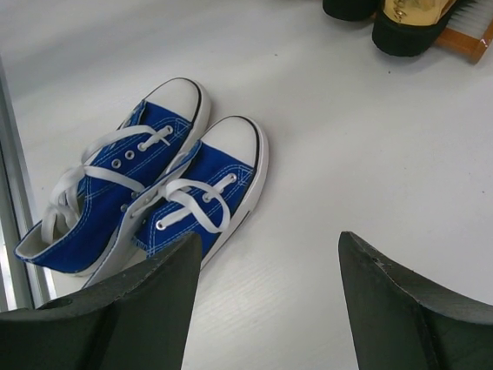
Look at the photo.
Question: how long is the blue sneaker at (x=82, y=232)
1: 238 mm
2: 441 mm
3: 129 mm
Answer: 1

Question: What's the distance from my viewpoint to the blue sneaker at (x=82, y=232)?
1: 313 mm
2: 457 mm
3: 214 mm
Answer: 1

